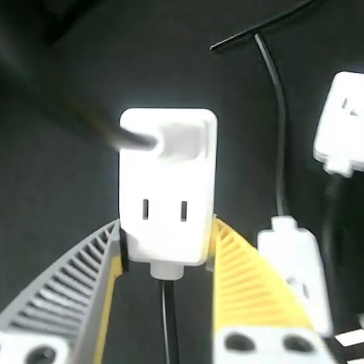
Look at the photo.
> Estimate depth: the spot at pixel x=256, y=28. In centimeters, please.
The spot at pixel x=256, y=28 sits about 24.7 cm away.
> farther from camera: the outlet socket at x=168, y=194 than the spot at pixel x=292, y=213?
No.
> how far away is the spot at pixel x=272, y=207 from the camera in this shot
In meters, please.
About 0.215 m.
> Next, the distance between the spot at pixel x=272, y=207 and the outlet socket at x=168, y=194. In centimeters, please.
Close to 11.0 cm.
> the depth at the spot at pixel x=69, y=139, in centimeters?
Roughly 26.8 cm.
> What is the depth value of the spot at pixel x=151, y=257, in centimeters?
12.4 cm, roughly.
